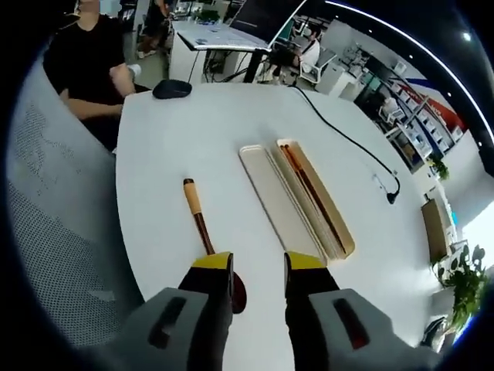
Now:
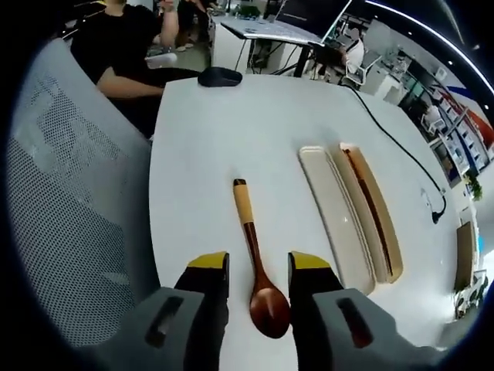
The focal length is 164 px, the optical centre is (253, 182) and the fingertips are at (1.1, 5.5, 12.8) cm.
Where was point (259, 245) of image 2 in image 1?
[209, 232]
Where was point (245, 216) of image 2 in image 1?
[195, 208]
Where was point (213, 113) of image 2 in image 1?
[165, 123]
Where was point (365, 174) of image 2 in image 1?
[303, 165]
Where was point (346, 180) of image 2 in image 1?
[285, 172]
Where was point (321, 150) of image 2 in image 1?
[260, 148]
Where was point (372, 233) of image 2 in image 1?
[315, 217]
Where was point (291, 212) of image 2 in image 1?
[234, 203]
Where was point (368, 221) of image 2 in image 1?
[310, 206]
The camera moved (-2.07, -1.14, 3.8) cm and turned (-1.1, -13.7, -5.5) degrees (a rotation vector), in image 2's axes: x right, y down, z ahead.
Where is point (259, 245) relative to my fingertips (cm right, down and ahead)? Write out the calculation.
Match in image 1: (209, 232)
Lens distortion: small
Without the rotation = (209, 232) rotated by (1.1, 13.7, 5.5) degrees = (245, 224)
Parallax in y = 224 − 245 = -21 px
Pixels from centre = 224 − 182 = 42 px
Depth = (focal length × move down − pixels from centre × move ahead) ÷ parallax = (164 × (-1.14) − 42 × 3.8) ÷ (-21) = (-186.96 − 159.6) ÷ (-21) = -346.56 ÷ (-21) = 16.5 cm
Right of the camera ≈ 0.7 cm
Down from the camera ≈ 6.7 cm
From the fingertips = (right, down, depth) − fingertips = (0.7, 6.7, 16.5) − (1.1, 5.5, 12.8) = (-0.4, 1.2, 3.7) cm
Between the fingers? no
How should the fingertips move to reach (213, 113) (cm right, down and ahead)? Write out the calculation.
Match in image 1: (165, 123)
Lens distortion: too large to triangulate
Estimated depth ≈ 26.5 cm
Right of the camera ≈ -7.1 cm
Down from the camera ≈ -12.2 cm
From the fingertips = (right, down, depth) − fingertips = (-7.1, -12.2, 26.5) − (1.1, 5.5, 12.8) = (-8.2, -17.7, 13.7) cm
Between the fingers? no
